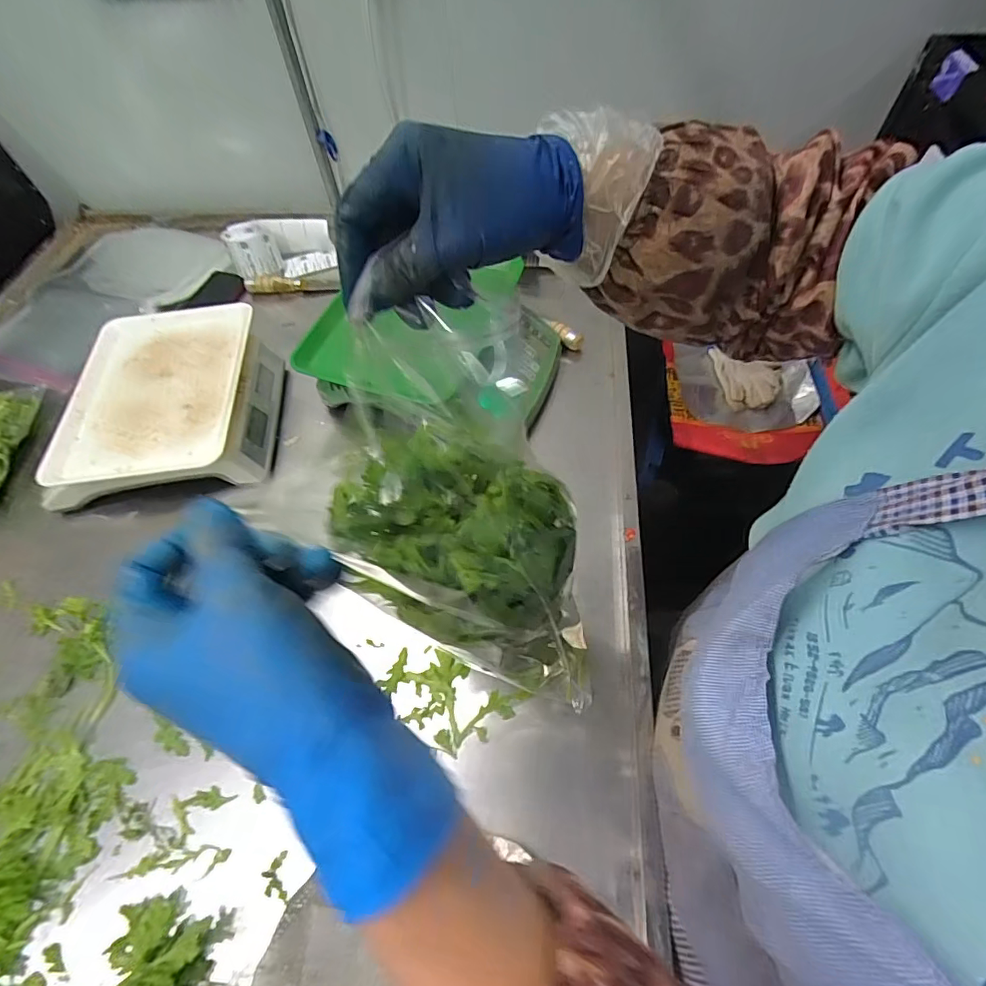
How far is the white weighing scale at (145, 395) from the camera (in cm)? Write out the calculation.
Opposite edges: (46, 447), (277, 447)
Real size: about 30.9 cm
Size in the image = 277 - 46 = 231 px
Focal length: about 500 px
Depth = focal length * real size / size in the image = 500 * 30.9 / 231 = 66.9 cm
